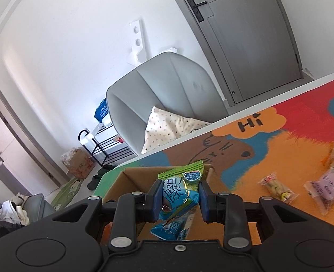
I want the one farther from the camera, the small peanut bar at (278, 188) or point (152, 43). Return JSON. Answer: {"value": "point (152, 43)"}
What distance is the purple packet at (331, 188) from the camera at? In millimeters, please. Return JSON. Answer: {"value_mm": 168}
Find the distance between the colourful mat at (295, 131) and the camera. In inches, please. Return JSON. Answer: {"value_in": 11.8}
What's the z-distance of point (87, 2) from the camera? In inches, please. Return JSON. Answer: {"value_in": 56.8}
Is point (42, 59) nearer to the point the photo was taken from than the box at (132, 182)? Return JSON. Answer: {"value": false}
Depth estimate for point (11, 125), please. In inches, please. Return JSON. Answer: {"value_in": 81.9}
